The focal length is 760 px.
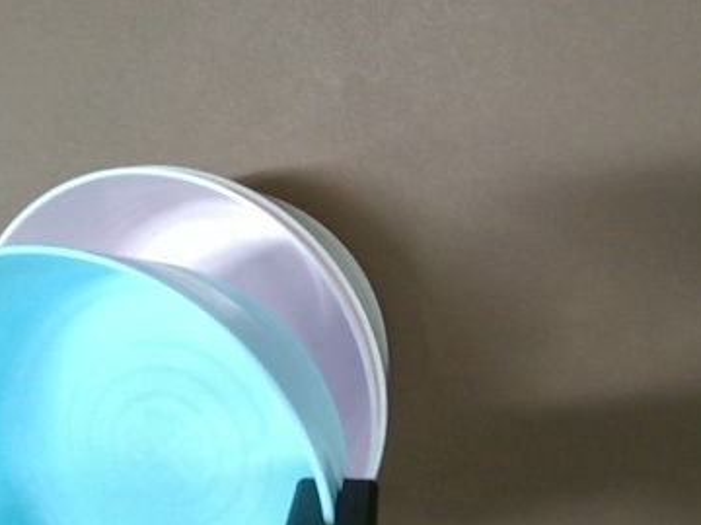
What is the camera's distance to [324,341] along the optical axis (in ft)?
0.746

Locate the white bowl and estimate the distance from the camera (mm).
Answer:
(368, 317), 222 mm

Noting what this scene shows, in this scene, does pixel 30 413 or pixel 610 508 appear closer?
pixel 30 413

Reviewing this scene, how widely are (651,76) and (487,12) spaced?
4.8 cm

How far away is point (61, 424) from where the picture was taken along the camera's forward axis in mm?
197

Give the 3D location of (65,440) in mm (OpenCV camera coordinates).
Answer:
(-73, 46, 198)

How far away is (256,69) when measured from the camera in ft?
0.762

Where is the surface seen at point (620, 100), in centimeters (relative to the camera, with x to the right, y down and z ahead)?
(7.4, -4.5, 20.2)

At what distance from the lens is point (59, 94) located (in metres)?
0.255

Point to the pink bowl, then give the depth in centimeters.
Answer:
(219, 251), 23.6 centimeters

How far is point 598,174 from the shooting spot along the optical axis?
20.7cm

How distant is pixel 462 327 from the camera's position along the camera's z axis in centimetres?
22.6

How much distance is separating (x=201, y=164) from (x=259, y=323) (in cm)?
9.4

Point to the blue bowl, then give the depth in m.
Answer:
(73,452), 0.198 m

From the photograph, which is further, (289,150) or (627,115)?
(289,150)

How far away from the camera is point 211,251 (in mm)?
237

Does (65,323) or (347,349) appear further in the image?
(347,349)

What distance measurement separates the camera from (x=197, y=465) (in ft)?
0.636

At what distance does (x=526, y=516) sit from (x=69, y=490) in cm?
13.2

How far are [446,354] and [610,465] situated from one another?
5.8 centimetres
